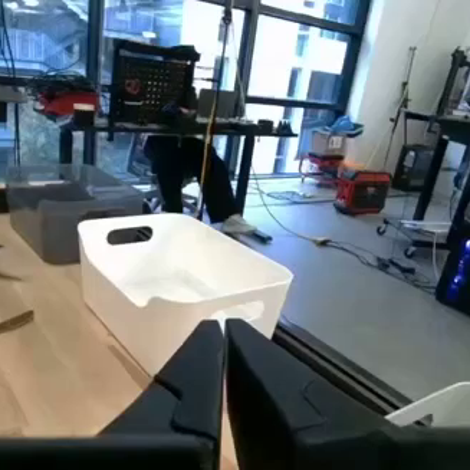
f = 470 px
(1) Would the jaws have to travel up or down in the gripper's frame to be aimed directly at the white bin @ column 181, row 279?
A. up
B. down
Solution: B
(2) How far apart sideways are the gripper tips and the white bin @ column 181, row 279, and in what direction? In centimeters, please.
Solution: Left by 1.1 cm
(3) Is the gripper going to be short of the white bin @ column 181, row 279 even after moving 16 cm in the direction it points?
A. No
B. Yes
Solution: B
